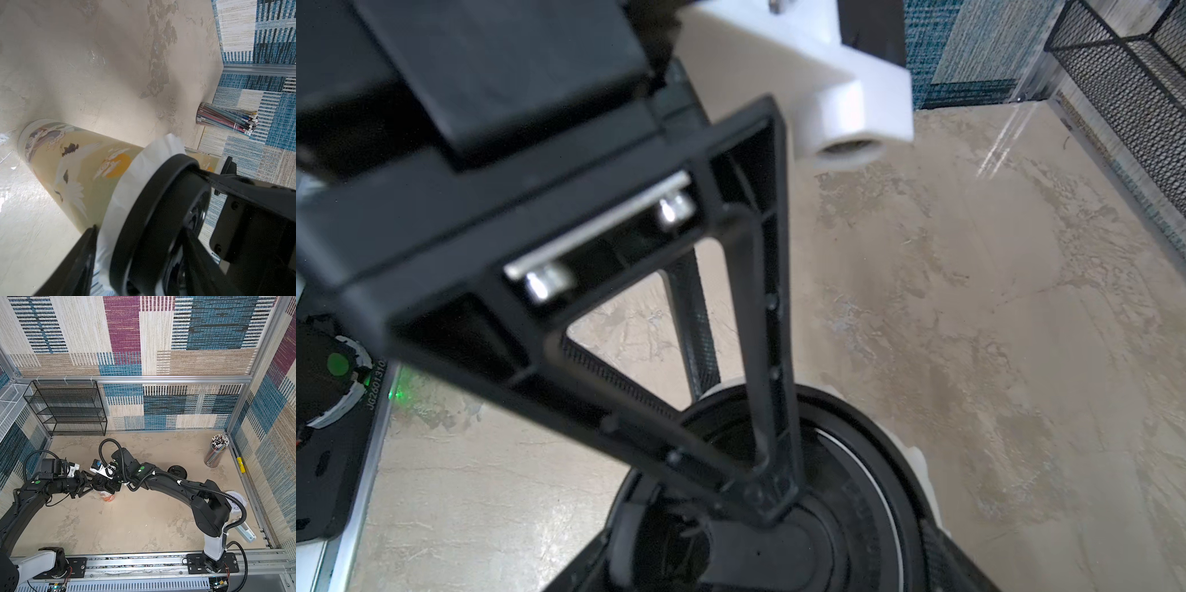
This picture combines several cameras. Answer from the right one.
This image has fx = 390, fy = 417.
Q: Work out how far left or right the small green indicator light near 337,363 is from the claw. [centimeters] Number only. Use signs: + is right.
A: -29.9
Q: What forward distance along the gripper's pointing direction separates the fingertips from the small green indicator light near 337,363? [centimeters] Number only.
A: 16.2
